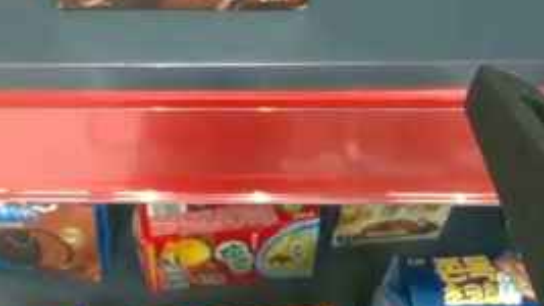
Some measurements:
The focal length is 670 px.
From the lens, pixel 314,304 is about 61 cm away.
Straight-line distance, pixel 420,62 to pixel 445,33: 2 cm.
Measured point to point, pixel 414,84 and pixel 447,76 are 1 cm apart.
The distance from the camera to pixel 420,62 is 23 cm.
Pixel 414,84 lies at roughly 22 cm from the camera.
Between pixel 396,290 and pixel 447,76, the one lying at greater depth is pixel 396,290.
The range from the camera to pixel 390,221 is 62 cm.
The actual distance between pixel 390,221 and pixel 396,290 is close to 15 cm.
